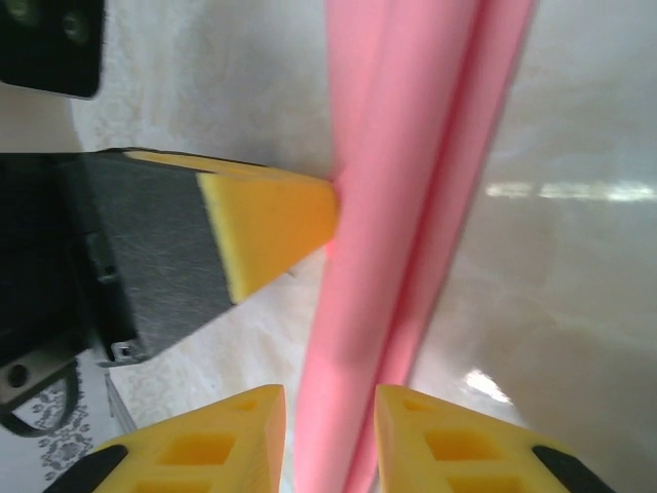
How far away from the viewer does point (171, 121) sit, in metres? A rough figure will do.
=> The depth is 0.24 m.
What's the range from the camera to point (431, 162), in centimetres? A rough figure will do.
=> Approximately 9 cm.
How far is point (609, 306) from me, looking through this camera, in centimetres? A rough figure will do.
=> Around 7 cm.
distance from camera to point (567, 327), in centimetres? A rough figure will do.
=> Depth: 8 cm.
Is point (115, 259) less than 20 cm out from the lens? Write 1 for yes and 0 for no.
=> 1
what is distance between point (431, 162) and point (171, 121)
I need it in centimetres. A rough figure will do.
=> It's about 20 cm.
